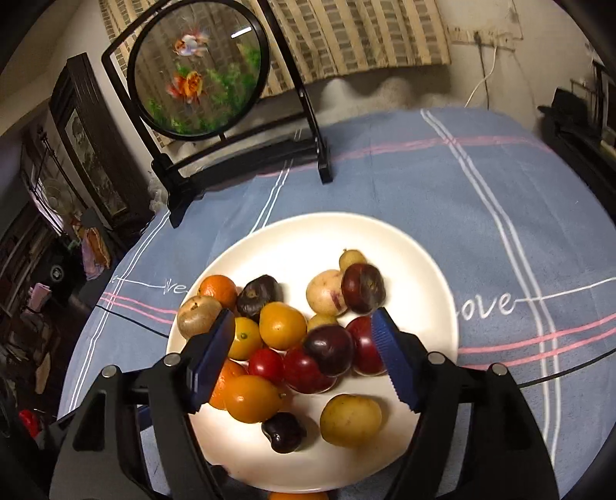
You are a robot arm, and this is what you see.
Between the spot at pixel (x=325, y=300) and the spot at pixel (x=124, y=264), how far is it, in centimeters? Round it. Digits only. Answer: 46
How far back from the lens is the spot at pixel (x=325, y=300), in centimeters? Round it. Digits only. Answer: 18
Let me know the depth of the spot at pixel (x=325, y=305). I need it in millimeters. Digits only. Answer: 179
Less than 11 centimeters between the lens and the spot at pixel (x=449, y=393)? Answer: yes
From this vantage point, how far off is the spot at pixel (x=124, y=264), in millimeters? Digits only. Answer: 403
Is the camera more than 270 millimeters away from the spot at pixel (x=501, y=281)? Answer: no
